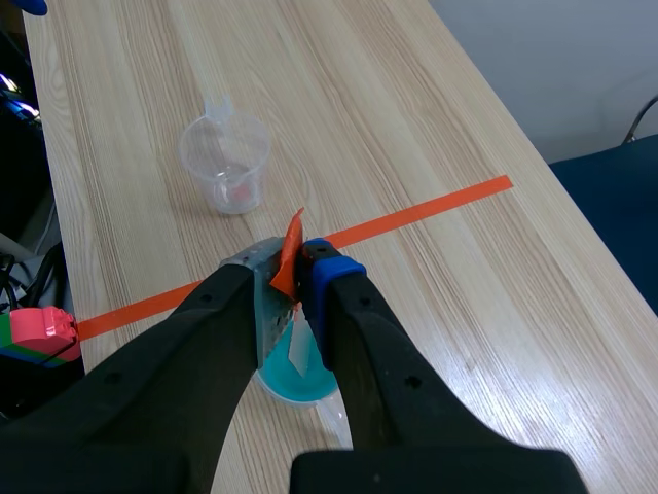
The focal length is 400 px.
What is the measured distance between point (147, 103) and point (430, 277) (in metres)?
0.43

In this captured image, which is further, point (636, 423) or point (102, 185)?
point (102, 185)

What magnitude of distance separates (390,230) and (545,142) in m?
0.94

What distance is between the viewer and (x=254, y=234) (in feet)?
1.54

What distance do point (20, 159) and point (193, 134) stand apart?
1005 millimetres

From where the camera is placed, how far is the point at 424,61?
0.59m

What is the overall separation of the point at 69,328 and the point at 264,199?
251 millimetres

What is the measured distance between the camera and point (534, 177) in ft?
1.72

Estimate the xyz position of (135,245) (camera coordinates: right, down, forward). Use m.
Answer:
(-0.229, 0.001, 0.456)

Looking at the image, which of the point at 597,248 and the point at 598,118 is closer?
the point at 597,248

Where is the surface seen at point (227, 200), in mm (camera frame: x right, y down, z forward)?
(-121, -50, 451)

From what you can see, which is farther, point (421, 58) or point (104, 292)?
point (421, 58)

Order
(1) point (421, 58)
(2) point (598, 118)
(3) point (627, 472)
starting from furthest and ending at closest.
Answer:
(2) point (598, 118)
(1) point (421, 58)
(3) point (627, 472)

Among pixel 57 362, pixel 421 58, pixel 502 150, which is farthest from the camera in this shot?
pixel 421 58

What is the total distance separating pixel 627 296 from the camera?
46.6 centimetres

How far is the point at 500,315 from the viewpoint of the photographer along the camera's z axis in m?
0.45

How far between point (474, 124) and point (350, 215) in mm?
228

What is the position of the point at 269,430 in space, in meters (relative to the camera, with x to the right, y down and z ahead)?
(-0.064, 0.181, 0.390)

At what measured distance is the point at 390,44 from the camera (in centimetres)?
60.4

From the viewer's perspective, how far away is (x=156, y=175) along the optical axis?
493mm

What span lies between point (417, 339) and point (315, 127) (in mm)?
301

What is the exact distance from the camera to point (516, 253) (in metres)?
0.48

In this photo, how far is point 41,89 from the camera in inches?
21.03
